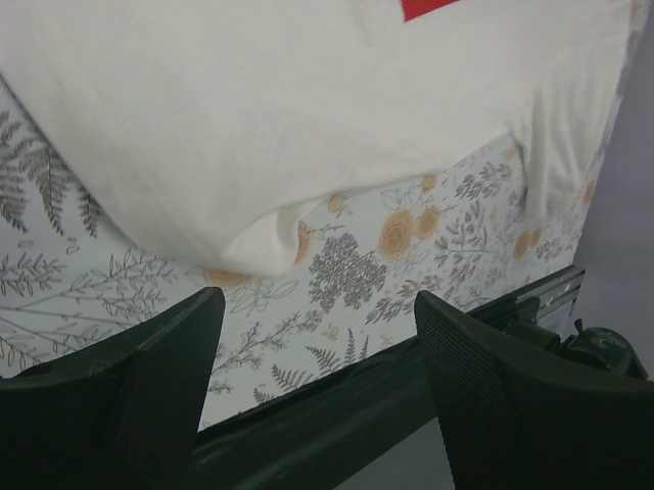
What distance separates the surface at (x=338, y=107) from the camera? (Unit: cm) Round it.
About 25 centimetres
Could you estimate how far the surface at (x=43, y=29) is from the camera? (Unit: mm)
About 145 millimetres
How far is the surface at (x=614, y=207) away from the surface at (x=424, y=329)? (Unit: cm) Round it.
About 69 centimetres
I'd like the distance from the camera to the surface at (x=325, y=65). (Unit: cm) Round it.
About 23 centimetres
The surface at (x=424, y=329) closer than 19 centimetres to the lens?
Yes
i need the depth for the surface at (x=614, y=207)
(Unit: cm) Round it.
About 65 centimetres
